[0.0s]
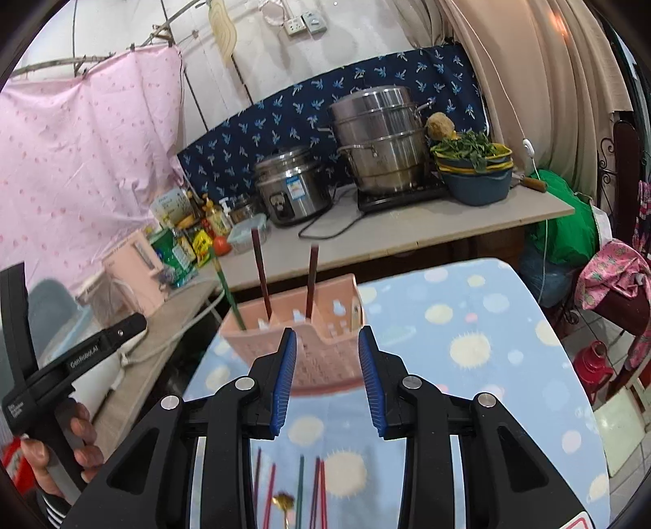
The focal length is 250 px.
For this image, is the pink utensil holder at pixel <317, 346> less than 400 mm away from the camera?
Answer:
yep
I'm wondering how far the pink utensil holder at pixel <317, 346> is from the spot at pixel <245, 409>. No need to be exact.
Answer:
Best guess: 225 mm.
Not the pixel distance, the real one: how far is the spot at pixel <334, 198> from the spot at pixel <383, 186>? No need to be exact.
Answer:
Roughly 350 mm.
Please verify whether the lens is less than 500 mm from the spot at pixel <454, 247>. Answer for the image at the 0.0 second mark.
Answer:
nope
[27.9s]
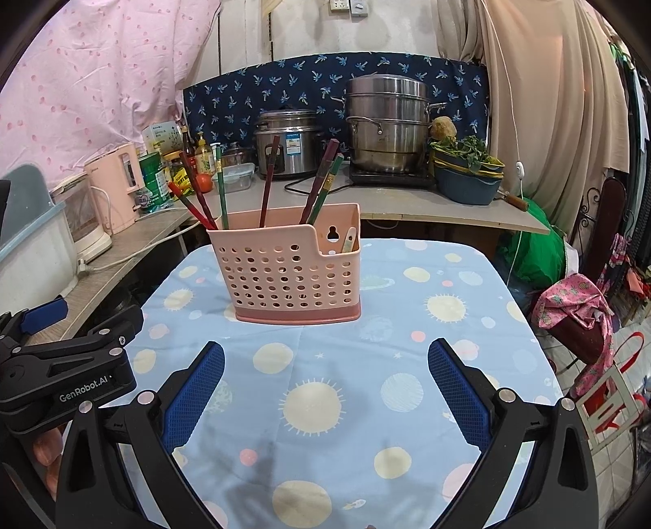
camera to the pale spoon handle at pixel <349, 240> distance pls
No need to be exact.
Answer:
I'd say 331 mm.
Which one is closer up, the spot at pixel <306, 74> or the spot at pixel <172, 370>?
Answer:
The spot at pixel <172, 370> is closest.
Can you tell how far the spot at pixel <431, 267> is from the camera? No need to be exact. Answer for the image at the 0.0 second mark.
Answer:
Somewhere near 702 mm.
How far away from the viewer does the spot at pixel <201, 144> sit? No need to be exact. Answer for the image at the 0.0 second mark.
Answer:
I'd say 1002 mm.
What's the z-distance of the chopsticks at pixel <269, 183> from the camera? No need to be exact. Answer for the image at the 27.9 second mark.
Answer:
About 301 mm from the camera.
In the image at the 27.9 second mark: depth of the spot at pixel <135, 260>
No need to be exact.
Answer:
The spot at pixel <135, 260> sits about 419 mm away.
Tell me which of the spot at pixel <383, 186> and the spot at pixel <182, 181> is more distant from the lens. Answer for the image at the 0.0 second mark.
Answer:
Probably the spot at pixel <182, 181>.
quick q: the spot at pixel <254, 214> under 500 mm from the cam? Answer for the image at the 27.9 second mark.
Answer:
yep
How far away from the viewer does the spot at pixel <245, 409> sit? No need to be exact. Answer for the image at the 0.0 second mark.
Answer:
Roughly 68 mm.
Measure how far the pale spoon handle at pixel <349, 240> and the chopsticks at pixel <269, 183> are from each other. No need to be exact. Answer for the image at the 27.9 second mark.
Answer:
Just about 128 mm.
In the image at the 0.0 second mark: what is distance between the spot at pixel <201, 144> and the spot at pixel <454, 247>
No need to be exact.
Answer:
roughly 1182 mm
